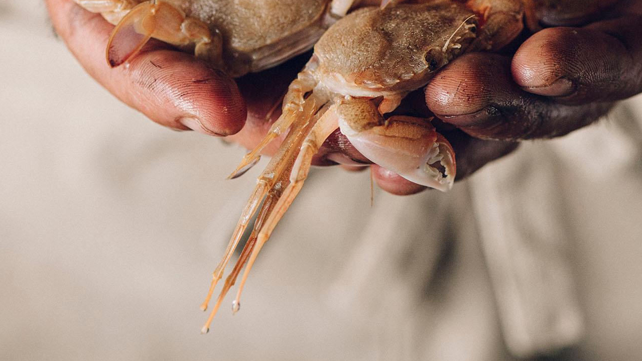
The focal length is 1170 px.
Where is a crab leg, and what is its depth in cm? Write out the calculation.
Location: (260, 206)
Edges: (202, 330), (313, 98)
Apparent size = sqrt((313 - 202)^2 + (330 - 98)^2) = 257 px
Actual size: about 6.0 cm
Depth = focal length * actual size / apparent size = 1170 * 6.0 / 257 = 27.3 cm
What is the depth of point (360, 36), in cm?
27.4
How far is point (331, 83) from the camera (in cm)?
27.3
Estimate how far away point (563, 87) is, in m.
0.255
